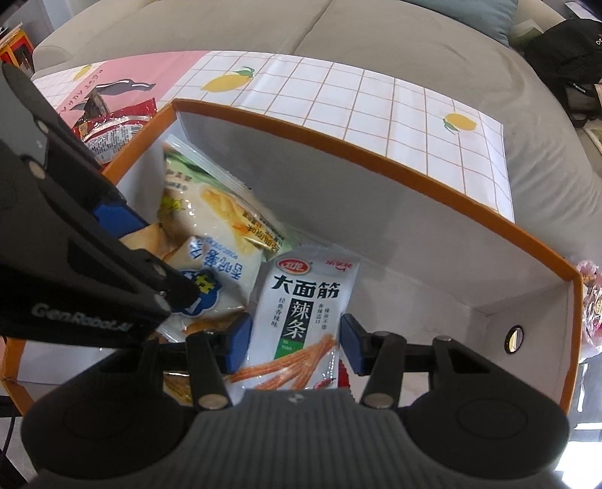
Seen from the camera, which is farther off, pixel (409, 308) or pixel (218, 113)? Pixel (409, 308)
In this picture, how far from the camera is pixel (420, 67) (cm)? 37.6 centimetres
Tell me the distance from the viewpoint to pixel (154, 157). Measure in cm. 16.3 centimetres
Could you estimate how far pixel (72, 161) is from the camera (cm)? 8.7 centimetres
